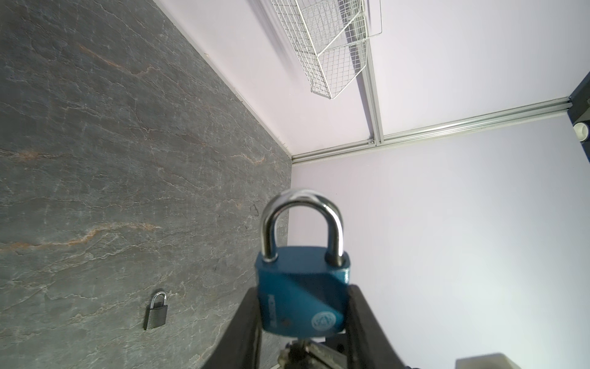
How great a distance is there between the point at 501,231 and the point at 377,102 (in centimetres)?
52.1

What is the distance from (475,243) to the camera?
0.640m

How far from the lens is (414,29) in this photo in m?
0.474

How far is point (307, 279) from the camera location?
0.252ft

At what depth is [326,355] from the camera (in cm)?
10.3

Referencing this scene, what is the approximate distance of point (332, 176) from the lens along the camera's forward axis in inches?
35.68

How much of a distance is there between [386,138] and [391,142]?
0.028 metres

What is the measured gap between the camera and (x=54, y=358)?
24.9 centimetres

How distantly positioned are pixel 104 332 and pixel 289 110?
0.674 metres

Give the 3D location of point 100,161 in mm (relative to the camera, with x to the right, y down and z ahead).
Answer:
(-300, -29, 313)

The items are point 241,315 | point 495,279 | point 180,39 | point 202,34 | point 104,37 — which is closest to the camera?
point 241,315

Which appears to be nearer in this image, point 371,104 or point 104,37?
point 104,37

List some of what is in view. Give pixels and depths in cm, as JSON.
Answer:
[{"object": "blue lock", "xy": [301, 294], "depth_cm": 7.8}]

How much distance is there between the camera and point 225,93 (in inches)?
23.46

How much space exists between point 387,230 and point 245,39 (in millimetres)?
714

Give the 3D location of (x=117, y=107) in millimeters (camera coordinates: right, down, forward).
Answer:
(-300, -114, 342)

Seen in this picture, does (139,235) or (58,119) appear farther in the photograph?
(139,235)

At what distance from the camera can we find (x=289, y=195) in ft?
0.246
